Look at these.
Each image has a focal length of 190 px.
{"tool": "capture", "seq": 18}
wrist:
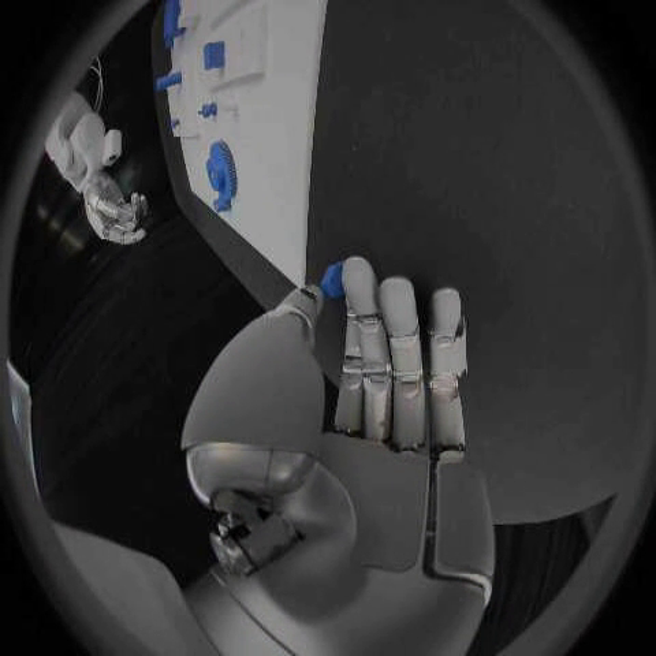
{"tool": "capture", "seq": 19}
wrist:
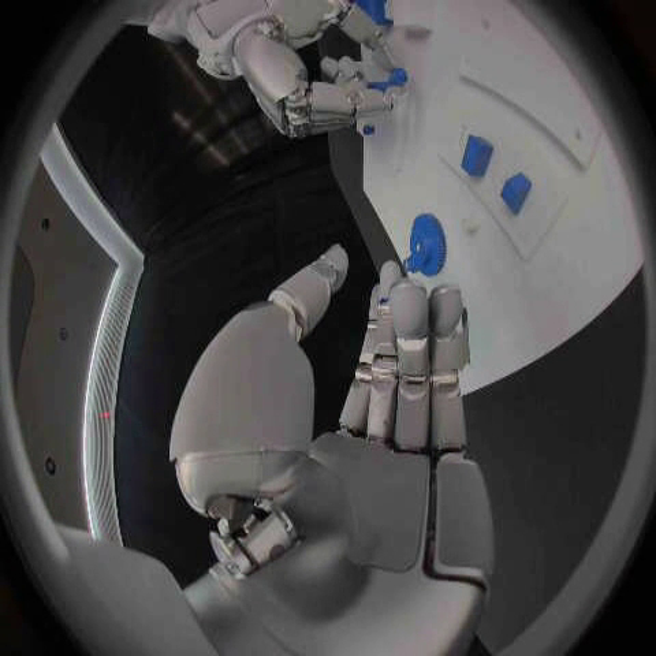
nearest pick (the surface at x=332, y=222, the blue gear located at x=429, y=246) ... The blue gear located at x=429, y=246
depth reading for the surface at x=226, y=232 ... 43 inches
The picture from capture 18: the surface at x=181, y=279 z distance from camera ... 29 inches
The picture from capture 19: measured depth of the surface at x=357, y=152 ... 14 inches
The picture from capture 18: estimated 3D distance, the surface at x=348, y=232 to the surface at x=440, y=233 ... 3 inches
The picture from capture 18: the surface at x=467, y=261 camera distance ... 3 inches
